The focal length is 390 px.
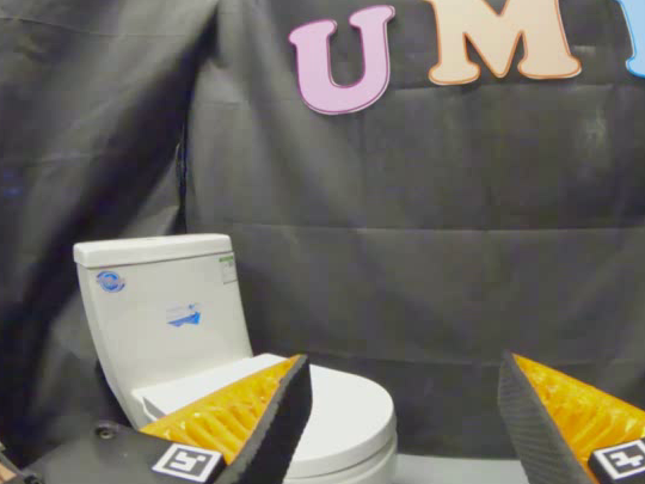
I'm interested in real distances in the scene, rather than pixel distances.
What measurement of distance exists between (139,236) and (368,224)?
64.9 cm

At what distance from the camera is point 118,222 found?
39.45 inches

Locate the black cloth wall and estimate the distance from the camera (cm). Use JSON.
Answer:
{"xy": [548, 244], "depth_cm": 77.1}

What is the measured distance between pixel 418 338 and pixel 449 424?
0.314m

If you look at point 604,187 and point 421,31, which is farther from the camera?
point 421,31

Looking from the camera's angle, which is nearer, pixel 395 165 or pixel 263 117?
pixel 395 165

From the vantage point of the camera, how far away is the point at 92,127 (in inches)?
34.96

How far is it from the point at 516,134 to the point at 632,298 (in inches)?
20.68

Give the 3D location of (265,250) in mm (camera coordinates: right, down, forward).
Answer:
(-161, 28, 1095)

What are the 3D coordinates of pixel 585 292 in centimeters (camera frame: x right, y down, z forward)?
(59.0, 14.7, 74.3)

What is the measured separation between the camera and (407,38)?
2.650 ft

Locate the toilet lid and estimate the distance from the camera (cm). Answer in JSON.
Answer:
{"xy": [345, 417], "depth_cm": 53.5}

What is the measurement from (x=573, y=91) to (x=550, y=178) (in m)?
0.239

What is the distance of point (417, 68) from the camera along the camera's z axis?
81.5 centimetres

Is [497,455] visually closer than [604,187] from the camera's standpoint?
No

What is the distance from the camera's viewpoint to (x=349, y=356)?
1017 mm

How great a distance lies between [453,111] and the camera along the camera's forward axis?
806mm

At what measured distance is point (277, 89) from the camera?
1.017 meters

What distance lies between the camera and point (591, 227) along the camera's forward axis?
71.9 centimetres
